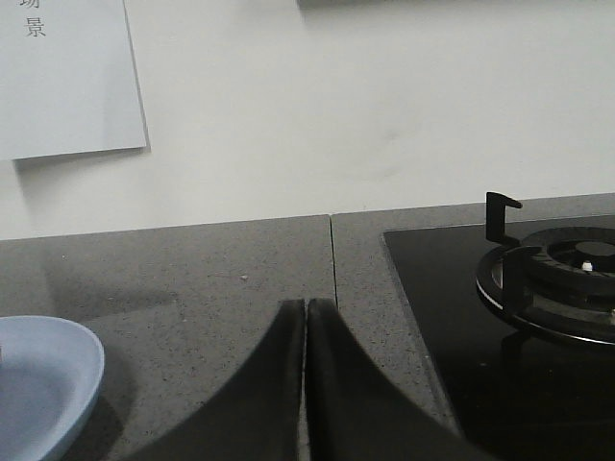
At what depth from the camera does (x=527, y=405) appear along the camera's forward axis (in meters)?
0.26

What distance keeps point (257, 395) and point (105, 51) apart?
1.984 feet

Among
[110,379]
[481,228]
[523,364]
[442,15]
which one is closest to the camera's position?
[523,364]

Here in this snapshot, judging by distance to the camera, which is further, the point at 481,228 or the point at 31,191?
the point at 31,191

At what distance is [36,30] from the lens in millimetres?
569

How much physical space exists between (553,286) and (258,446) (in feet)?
1.12

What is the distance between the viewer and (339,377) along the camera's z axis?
8.1cm

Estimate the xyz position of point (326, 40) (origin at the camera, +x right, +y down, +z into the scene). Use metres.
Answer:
(0.027, -0.210, 0.581)

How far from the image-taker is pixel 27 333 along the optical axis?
1.168ft

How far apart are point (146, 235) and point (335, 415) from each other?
1.952 ft

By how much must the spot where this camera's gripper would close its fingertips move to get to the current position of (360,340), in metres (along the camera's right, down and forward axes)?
(0.041, 0.061, 0.224)

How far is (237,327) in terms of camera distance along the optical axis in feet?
1.25

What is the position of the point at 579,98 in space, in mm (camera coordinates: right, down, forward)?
(338, -142, 589)

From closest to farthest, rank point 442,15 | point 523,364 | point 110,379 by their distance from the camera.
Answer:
point 523,364
point 110,379
point 442,15

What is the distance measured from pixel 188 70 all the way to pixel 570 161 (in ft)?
1.62

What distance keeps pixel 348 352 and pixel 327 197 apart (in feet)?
1.81

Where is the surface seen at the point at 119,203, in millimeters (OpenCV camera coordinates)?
(-250, -14, 650)

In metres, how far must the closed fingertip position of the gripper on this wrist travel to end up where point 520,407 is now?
0.20

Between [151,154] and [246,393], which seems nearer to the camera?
[246,393]

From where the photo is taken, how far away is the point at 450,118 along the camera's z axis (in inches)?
23.69

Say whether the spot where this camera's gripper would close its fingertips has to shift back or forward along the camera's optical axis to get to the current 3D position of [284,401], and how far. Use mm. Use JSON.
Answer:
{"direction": "back", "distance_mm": 47}

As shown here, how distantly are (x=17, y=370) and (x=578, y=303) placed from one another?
38.9 centimetres

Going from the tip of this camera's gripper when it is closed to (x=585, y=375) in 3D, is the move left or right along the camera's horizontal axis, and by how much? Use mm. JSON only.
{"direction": "right", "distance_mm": 164}

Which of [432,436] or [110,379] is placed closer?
[432,436]

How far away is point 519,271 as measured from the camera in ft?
1.06

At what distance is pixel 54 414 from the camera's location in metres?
0.28

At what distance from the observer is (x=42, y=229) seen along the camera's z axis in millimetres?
664
